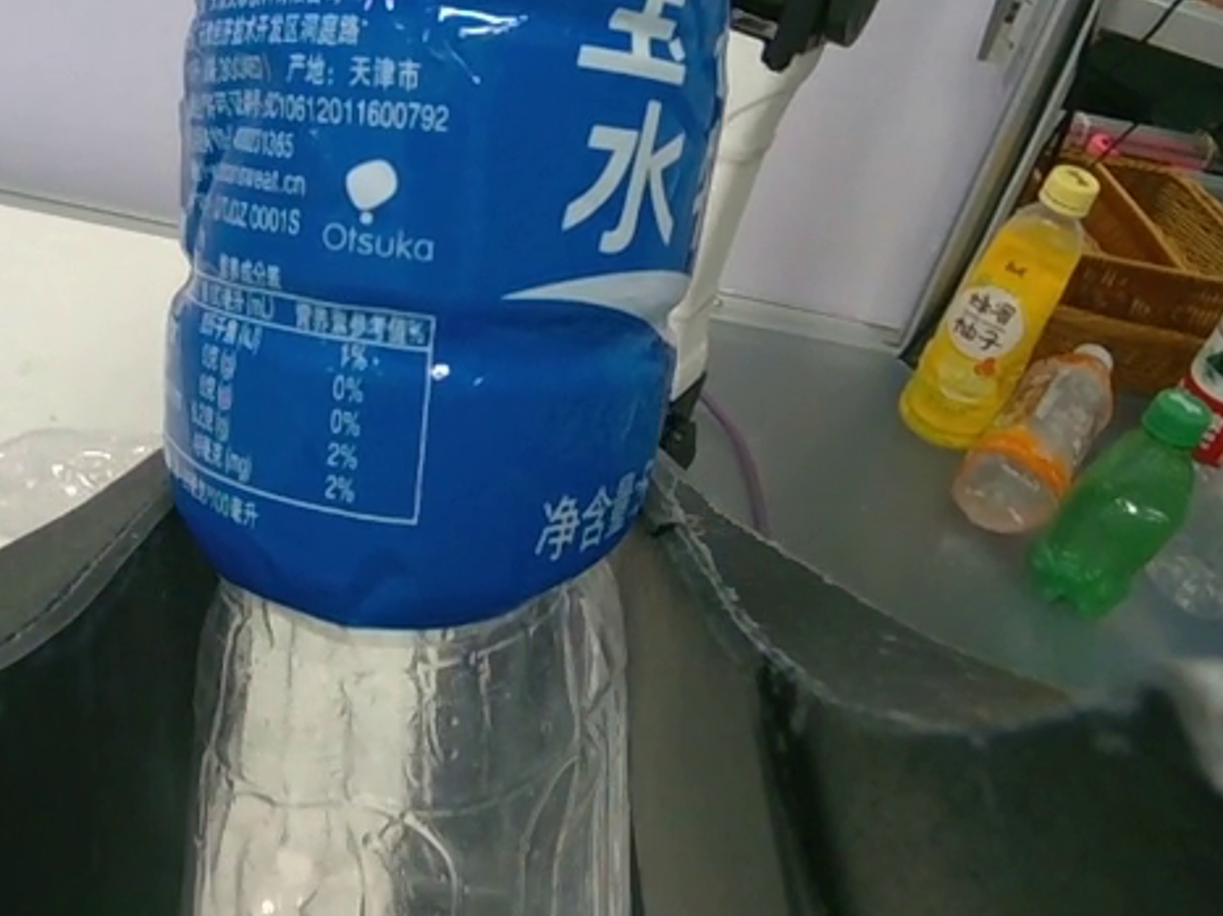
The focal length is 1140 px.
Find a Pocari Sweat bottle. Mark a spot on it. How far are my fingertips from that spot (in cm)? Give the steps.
Where the fingertips would meet: at (424, 448), depth: about 14.9 cm
Pocari Sweat bottle: at (457, 48), depth: about 9.1 cm
Forward = object depth - fingertip depth = 9.1 - 14.9 = -5.8 cm
Right of the fingertips: about 0.5 cm
Down from the fingertips: about -3.9 cm
Distance = sqrt(forward^2 + right^2 + down^2) = sqrt((-5.8)^2 + 0.5^2 + (-3.9)^2) = 7.0 cm
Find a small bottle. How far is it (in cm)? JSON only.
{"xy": [1121, 513], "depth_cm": 67.0}
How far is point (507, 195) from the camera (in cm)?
9.4
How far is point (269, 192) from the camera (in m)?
0.099
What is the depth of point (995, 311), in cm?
76.2
